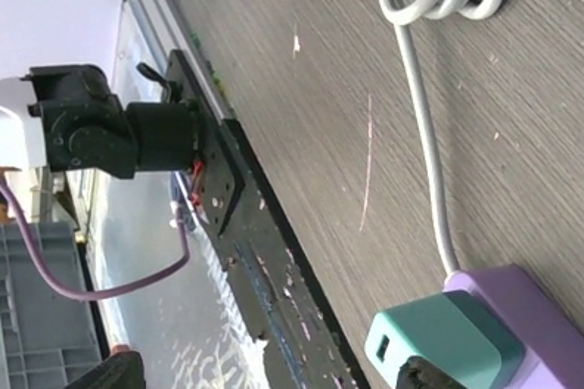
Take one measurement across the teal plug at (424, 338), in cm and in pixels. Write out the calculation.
Real span ≈ 5.8 cm
Edges: (368, 332), (522, 350)
Span in the image = √((522 − 368)² + (350 − 332)²) = 155 px
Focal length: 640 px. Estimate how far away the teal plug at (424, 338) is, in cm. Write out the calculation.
Depth = focal length × real span ÷ span in the image = 640 × 5.8 ÷ 155 = 23.9 cm
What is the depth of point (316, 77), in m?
0.417
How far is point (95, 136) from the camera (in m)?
0.516
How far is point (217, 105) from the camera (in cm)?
56.7
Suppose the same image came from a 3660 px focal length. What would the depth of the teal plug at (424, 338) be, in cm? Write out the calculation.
Depth = focal length × real span ÷ span in the image = 3660 × 5.8 ÷ 155 = 137.0 cm
